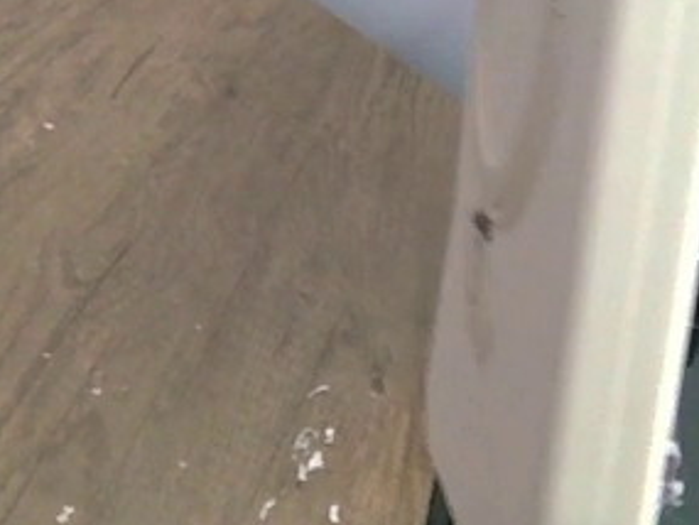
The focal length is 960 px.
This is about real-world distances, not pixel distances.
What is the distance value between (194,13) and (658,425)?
1.942 ft

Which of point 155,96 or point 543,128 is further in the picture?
point 155,96

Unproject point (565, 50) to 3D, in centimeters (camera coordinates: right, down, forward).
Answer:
(1.9, -1.9, 8.8)

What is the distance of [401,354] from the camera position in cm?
54.1

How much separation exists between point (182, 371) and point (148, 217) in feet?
0.31

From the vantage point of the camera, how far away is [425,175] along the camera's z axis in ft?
2.18

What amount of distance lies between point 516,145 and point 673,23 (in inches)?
0.97

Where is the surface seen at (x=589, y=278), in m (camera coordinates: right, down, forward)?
(0.020, 0.001, 0.086)

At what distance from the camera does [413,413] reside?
52.0 cm

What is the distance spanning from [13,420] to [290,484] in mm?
132

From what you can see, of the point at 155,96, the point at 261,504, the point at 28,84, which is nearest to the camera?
the point at 261,504

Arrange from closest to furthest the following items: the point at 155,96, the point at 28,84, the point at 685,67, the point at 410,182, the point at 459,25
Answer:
1. the point at 685,67
2. the point at 28,84
3. the point at 155,96
4. the point at 410,182
5. the point at 459,25

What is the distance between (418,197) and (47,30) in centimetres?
25.9

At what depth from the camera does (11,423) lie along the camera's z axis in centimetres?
38.3

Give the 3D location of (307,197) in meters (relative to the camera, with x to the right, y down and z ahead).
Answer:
(-0.026, -0.039, 0.582)

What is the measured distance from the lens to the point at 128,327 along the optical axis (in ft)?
1.47

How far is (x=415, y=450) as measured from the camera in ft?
1.66

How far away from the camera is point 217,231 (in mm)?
520

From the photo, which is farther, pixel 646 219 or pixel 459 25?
pixel 459 25

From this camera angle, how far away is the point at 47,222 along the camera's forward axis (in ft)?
1.50

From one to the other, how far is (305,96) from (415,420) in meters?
0.24

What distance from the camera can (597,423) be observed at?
88 mm

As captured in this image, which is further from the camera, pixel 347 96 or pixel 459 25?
pixel 459 25
